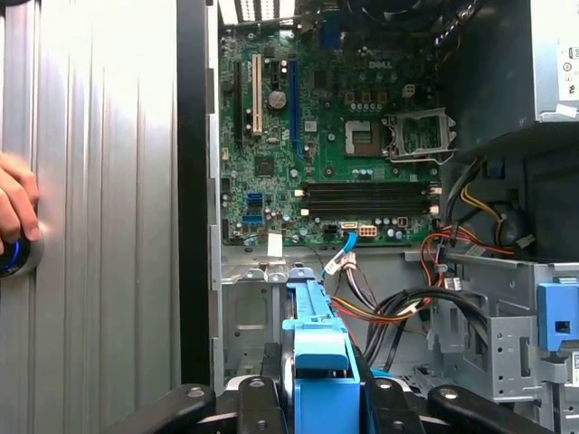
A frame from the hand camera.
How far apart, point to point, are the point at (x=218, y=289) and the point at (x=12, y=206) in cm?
27.1 centimeters
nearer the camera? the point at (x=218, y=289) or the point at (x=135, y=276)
the point at (x=218, y=289)
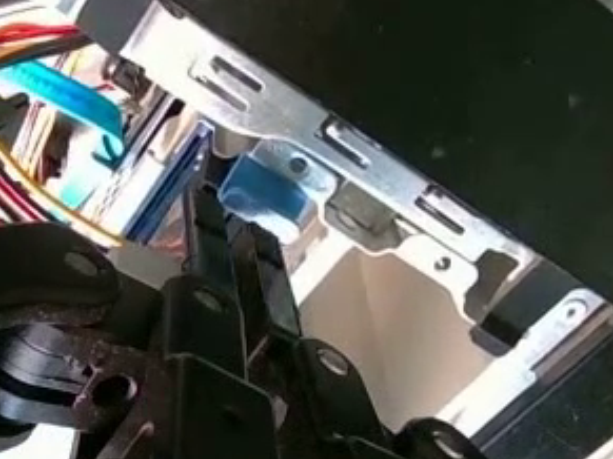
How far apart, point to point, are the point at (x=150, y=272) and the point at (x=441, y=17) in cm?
5.8 centimeters
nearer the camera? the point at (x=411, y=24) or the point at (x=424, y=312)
the point at (x=411, y=24)
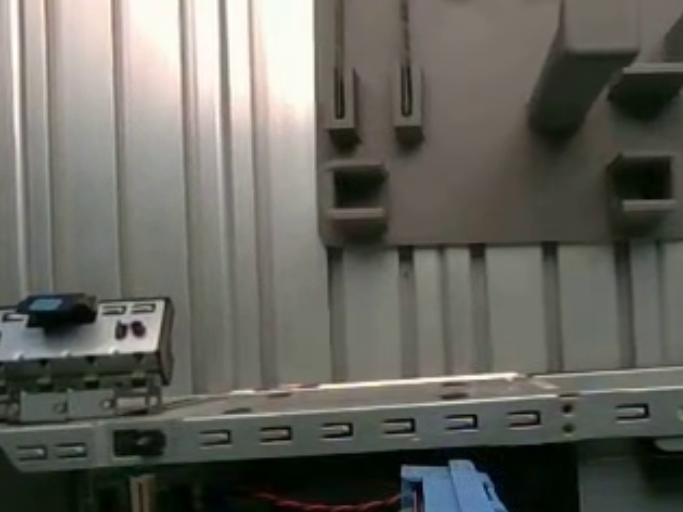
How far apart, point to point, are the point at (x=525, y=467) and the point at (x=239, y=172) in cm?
22.7 centimeters
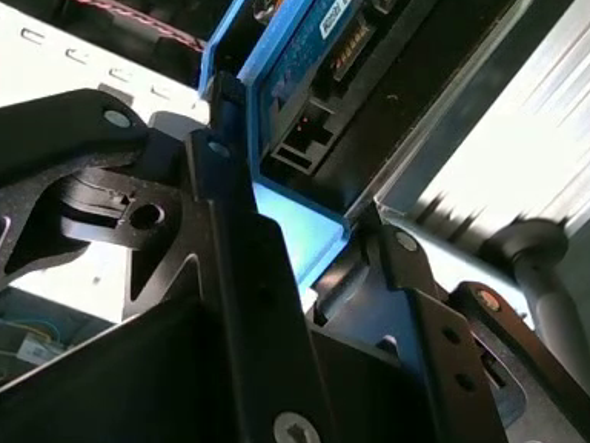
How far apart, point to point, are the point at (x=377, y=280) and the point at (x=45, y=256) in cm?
6.2 centimeters
